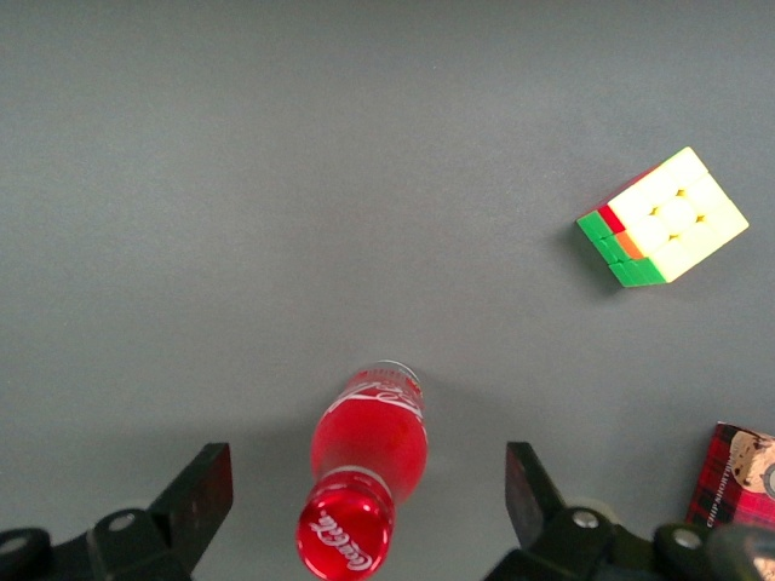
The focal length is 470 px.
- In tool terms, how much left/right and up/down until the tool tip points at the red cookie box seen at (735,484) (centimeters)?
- right by 21 cm, then down by 8 cm
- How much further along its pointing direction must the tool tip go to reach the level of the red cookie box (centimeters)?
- roughly 11 cm
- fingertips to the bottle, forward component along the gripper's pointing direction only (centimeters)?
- roughly 2 cm
